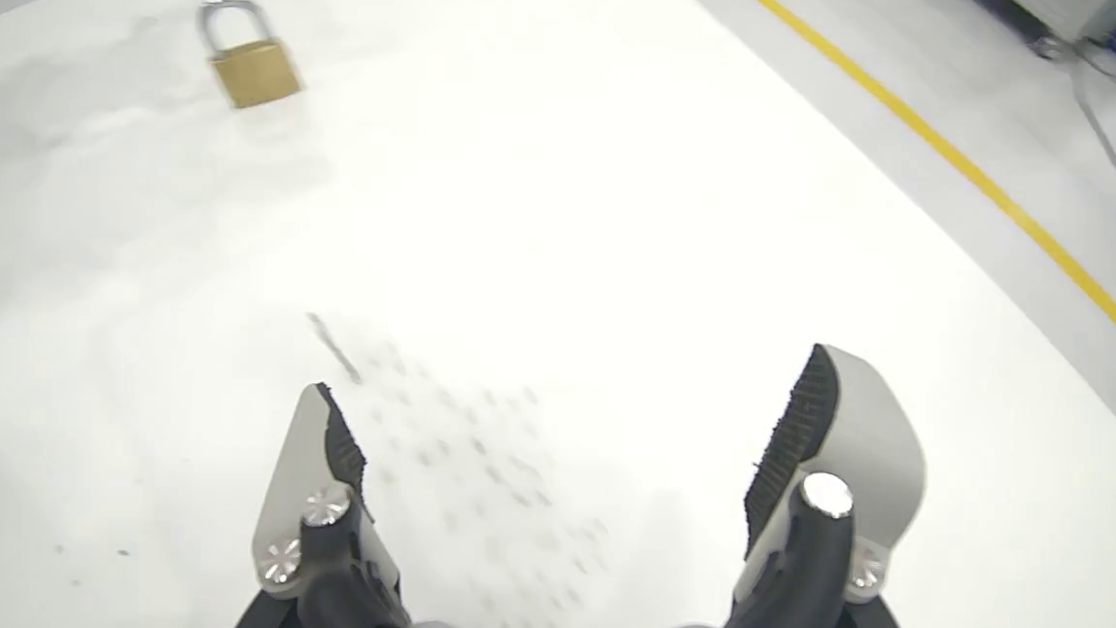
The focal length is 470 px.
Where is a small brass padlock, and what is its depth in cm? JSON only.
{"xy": [256, 73], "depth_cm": 27.9}
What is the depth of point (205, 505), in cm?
18.5
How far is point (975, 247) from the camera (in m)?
1.297
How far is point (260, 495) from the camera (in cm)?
18.8
